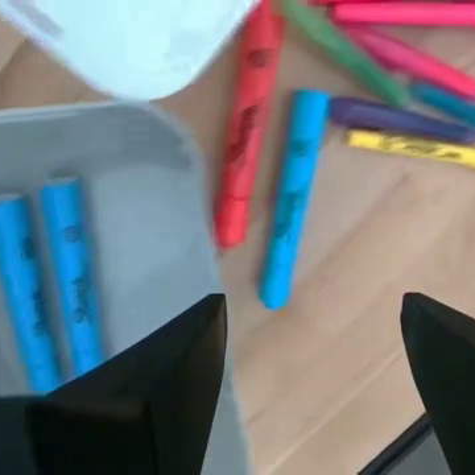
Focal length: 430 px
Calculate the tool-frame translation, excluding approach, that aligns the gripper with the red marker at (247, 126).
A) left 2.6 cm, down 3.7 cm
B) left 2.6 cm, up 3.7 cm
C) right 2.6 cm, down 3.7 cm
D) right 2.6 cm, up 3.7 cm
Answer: B
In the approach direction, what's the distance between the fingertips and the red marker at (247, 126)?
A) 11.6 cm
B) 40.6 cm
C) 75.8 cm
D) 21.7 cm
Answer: A
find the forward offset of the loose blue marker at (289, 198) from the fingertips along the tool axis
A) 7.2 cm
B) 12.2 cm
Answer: B
